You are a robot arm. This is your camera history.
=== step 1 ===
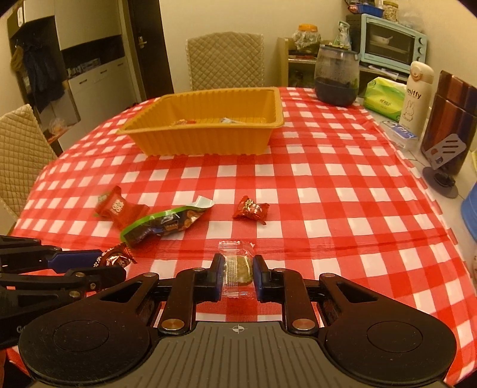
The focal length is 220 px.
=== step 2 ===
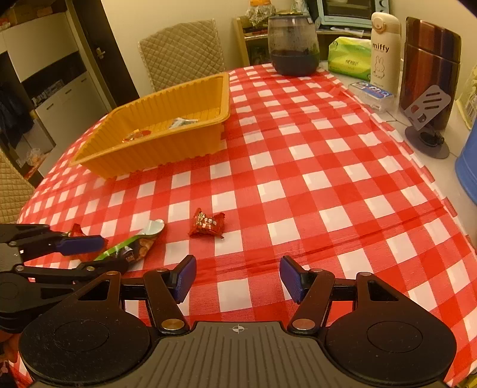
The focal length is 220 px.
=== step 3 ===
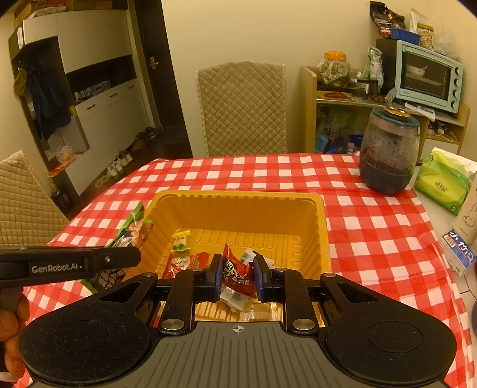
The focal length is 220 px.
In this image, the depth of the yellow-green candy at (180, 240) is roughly 35 centimeters.
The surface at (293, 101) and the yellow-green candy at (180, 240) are 110 centimeters apart.
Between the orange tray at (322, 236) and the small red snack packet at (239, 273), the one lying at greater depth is the orange tray.
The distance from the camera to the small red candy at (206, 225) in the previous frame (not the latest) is 22 centimeters.
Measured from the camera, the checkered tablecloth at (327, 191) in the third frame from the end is 28 centimeters away.
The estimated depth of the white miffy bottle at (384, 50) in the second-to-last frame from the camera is 28 centimeters.
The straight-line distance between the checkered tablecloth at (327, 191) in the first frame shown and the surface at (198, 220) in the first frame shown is 17 centimeters.
